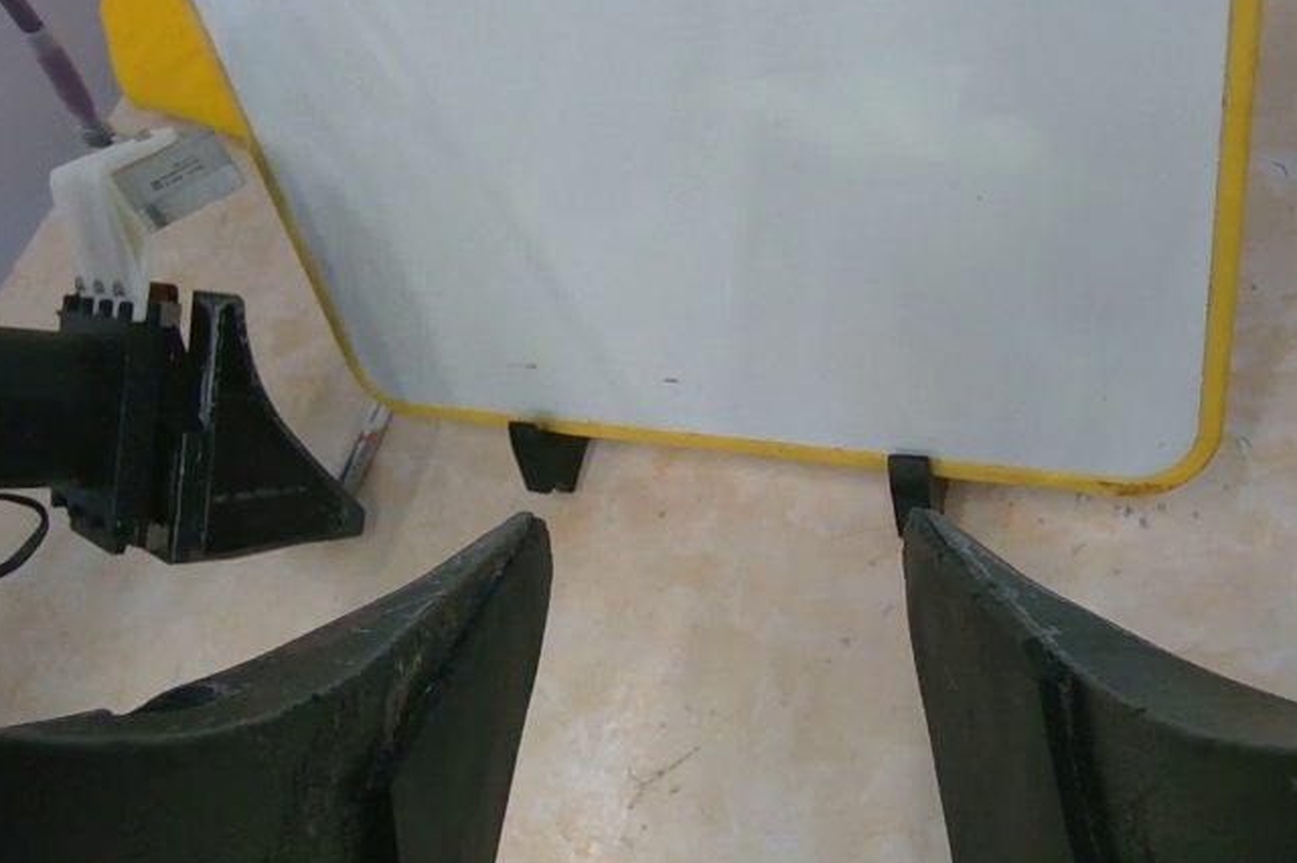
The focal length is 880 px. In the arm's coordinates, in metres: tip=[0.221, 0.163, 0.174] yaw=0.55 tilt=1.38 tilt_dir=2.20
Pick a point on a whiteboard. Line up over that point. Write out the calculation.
Whiteboard: at (771, 179)
Where the gripper would land: (921, 696)
Gap right in the image ≈ -0.009 m
Gap up in the image ≈ 0.127 m
Image right, in the arm's axes = (cos(yaw), sin(yaw)) = (cos(0.55), sin(0.55)) = (0.853, 0.523)
Image up, in the arm's axes = (-sin(yaw), cos(yaw)) = (-0.523, 0.853)
Move = gap right × image right + gap up × image up = -0.009 × (0.853, 0.523) + 0.127 × (-0.523, 0.853) = (-0.074, 0.104) m
Goal = tip + move = (0.221, 0.163) + (-0.074, 0.104) = (0.147, 0.267) m
Distance to move = √((-0.074)² + 0.104²) = 0.128 m
Already lined up (within 0.02 m)? 0.128 ≥ 0.02, so no
